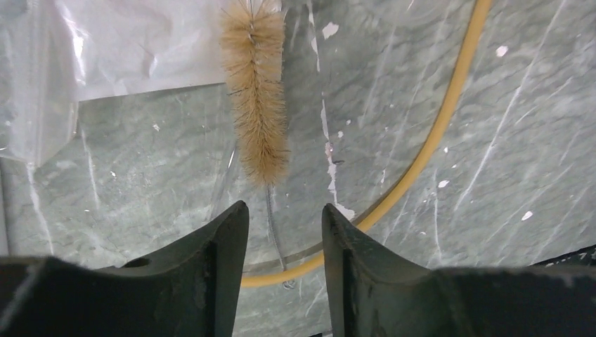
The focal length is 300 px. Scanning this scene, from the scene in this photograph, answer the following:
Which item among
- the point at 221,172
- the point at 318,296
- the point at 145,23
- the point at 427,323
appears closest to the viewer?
the point at 427,323

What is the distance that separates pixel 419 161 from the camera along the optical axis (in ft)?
0.68

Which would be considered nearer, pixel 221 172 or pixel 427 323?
pixel 427 323

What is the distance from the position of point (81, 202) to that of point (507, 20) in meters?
0.27

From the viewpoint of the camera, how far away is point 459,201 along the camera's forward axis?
0.787ft

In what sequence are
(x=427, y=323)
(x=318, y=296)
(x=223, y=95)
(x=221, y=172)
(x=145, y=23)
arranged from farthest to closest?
(x=318, y=296), (x=221, y=172), (x=223, y=95), (x=145, y=23), (x=427, y=323)

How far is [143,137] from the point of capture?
0.537 ft

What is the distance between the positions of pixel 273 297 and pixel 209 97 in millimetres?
167

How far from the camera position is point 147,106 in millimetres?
157

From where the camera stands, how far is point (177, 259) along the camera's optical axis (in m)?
0.08

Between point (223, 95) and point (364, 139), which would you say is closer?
point (223, 95)

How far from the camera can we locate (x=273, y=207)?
0.20 meters

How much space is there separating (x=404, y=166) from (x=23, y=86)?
21.6 cm

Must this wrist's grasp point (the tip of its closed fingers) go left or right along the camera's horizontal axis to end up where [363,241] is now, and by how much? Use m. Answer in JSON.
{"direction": "right", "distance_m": 0.027}

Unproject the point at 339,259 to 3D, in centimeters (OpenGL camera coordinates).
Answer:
(1.2, -2.6, -8.7)

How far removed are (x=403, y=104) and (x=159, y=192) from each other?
158 mm

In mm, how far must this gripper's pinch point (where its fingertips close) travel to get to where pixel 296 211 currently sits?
61

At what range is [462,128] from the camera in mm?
206

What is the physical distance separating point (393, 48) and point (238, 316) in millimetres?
229

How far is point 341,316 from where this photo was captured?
0.08m

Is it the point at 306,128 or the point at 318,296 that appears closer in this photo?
the point at 306,128

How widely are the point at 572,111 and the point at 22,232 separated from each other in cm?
37.4

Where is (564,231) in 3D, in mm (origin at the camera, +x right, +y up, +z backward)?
(258, -59, -290)

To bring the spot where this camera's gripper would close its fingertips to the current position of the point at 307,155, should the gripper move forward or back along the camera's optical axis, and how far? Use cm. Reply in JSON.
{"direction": "forward", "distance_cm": 4.1}

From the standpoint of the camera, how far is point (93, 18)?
0.11 metres

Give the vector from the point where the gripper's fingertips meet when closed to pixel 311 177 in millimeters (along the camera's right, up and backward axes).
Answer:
(15, 13, -49)

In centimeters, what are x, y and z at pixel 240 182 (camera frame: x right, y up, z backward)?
(-3.6, -0.7, -18.9)
